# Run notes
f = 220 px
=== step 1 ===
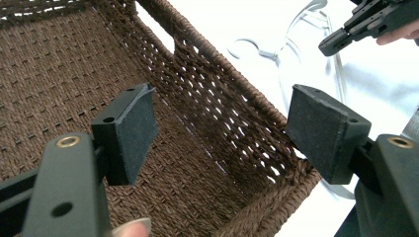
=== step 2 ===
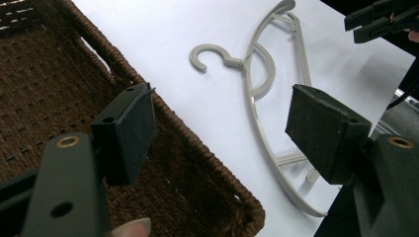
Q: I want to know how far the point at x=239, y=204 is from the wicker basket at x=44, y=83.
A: I get 10.7 inches.
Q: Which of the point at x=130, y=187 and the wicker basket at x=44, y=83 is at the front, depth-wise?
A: That would be the point at x=130, y=187.
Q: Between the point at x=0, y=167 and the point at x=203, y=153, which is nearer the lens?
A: the point at x=203, y=153
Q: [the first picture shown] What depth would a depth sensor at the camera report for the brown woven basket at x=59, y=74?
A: Depth: 10.1 inches.
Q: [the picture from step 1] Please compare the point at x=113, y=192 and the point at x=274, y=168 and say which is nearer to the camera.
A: The point at x=274, y=168, by the look of it.
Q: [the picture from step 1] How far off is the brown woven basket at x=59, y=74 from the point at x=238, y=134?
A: Estimated: 9.0 inches.
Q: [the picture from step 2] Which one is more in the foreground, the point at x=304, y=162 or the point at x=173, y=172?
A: I'd say the point at x=173, y=172.
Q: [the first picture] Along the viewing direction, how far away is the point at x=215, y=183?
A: I'd estimate 8.8 inches.
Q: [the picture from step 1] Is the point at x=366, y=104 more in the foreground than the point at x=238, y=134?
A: no
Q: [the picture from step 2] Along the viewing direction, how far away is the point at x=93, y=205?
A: Roughly 2.0 inches from the viewpoint.
